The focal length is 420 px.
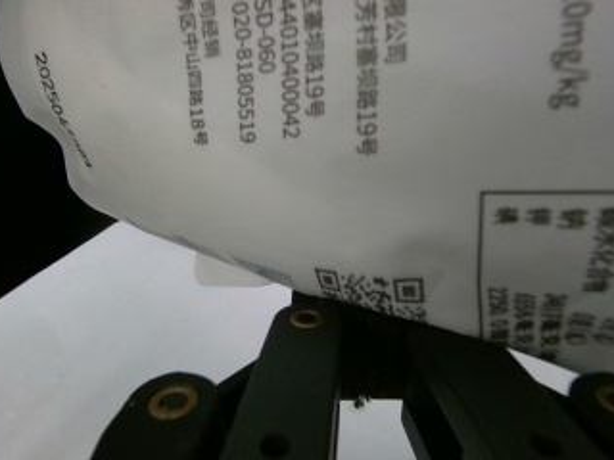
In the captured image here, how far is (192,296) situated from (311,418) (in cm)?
22.6

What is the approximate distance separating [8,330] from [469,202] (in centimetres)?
35.4

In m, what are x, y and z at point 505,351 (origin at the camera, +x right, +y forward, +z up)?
(0.032, 0.066, -0.020)

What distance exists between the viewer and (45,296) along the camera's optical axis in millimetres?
330

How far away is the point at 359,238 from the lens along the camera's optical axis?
0.070 meters

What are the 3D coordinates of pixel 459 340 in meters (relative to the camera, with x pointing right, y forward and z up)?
(0.026, 0.070, -0.019)

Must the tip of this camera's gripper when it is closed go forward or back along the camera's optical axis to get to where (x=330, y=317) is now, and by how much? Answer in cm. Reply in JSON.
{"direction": "back", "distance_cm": 3.6}

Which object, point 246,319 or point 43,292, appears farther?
point 43,292

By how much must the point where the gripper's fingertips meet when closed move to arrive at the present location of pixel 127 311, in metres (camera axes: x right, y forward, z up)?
(-0.130, 0.165, -0.047)

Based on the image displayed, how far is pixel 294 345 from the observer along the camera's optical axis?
0.069 m

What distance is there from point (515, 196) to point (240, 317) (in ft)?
0.648

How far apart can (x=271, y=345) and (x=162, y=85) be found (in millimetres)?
49

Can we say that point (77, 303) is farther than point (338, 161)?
Yes

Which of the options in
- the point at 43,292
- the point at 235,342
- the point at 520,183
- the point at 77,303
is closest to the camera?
the point at 520,183

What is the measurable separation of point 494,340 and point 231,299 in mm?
198

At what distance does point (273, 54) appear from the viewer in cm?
6.4

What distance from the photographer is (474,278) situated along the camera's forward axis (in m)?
0.064

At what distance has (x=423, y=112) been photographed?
0.057 metres

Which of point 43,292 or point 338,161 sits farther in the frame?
point 43,292

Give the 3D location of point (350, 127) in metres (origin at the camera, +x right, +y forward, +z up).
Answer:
(0.007, 0.063, 0.015)

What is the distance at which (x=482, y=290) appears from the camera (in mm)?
64

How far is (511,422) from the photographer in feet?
0.167

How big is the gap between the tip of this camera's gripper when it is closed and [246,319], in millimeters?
135

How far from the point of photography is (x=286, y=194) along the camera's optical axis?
2.84 inches

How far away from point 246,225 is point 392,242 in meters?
0.027

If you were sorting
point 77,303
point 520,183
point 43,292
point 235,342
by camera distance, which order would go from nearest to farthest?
point 520,183 < point 235,342 < point 77,303 < point 43,292

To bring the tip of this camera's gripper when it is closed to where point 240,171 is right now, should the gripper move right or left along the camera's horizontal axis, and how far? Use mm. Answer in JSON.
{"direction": "left", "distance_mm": 23}
